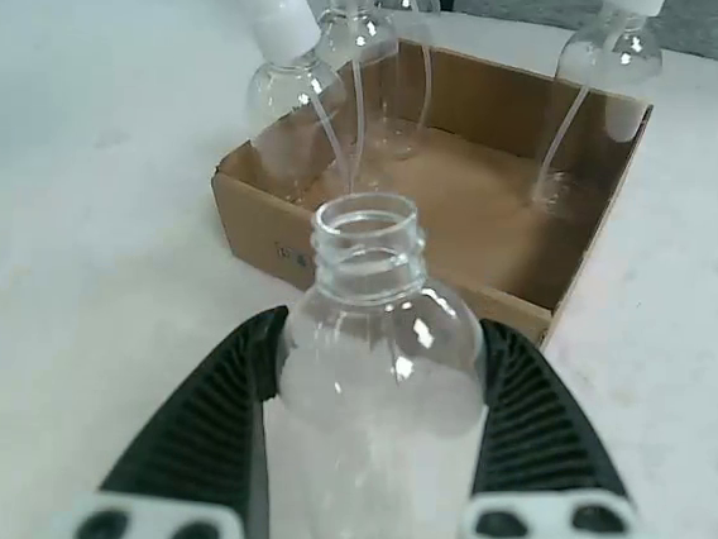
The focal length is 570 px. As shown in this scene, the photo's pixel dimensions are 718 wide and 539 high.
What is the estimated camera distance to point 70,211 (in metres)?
0.34

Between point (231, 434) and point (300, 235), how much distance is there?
0.16 meters

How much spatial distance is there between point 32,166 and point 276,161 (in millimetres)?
199

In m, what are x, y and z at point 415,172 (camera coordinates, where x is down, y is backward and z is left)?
(-0.062, -0.362, -0.036)

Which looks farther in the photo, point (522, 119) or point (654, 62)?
point (522, 119)

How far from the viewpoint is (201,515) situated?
7.6 centimetres

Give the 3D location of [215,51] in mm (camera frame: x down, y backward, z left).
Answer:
(-186, -493, 122)

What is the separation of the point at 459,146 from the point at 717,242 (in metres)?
0.17

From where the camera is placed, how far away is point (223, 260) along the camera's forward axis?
31.1 centimetres

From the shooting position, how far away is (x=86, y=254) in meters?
0.31

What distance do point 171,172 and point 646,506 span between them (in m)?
0.31

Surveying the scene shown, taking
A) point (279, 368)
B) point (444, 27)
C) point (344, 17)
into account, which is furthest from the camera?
point (444, 27)

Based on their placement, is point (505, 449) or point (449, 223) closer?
point (505, 449)

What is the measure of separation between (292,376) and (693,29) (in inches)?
17.48

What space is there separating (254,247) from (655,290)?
20.7cm

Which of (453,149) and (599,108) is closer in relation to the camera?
(599,108)

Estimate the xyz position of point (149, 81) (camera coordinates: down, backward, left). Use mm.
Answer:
(-146, -454, 162)

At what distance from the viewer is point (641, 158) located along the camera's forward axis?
1.231 feet

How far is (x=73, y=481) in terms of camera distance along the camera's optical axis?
0.22 metres

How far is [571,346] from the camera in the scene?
10.47 inches

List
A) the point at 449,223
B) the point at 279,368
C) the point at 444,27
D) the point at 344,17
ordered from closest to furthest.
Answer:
the point at 279,368, the point at 344,17, the point at 449,223, the point at 444,27

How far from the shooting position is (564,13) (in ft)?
1.53

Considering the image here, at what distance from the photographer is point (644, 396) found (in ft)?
0.81
